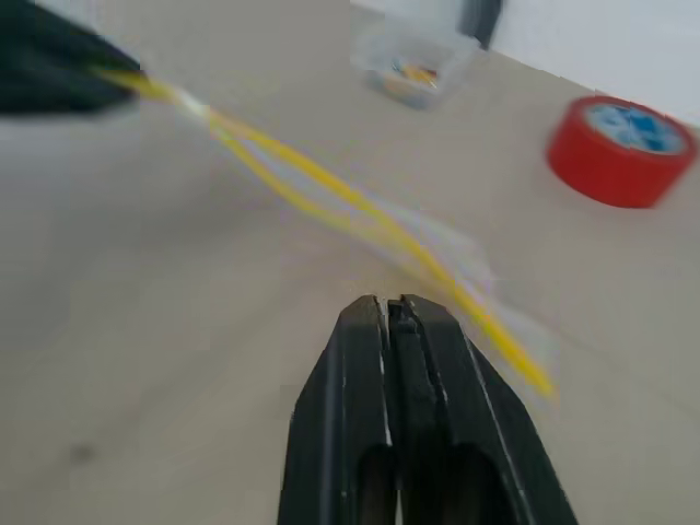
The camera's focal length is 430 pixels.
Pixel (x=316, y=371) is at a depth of 6.8 centimeters.
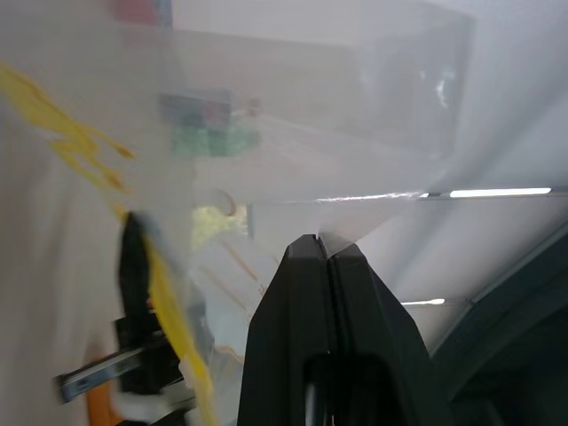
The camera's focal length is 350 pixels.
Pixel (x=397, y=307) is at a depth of 6.6 centimeters.
